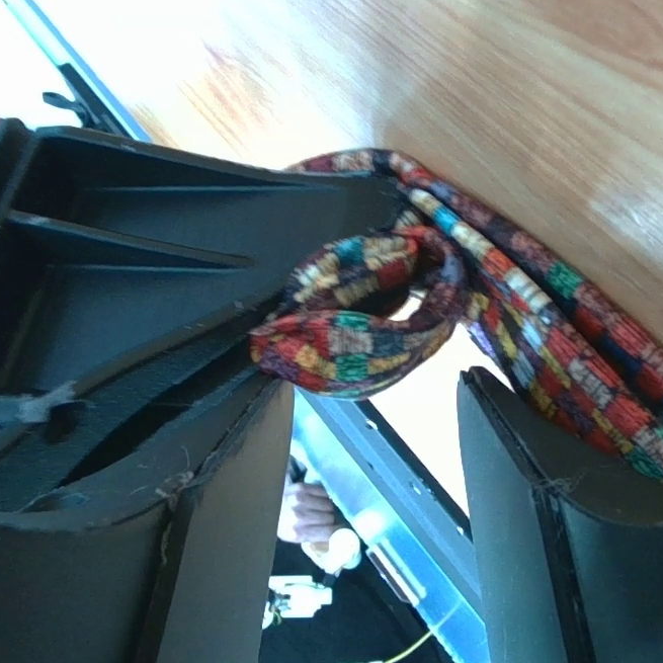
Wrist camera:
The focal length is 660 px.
Q: teleop check: sideways distance from claw to the strip seen at (585, 343)?
A: right: 38 mm
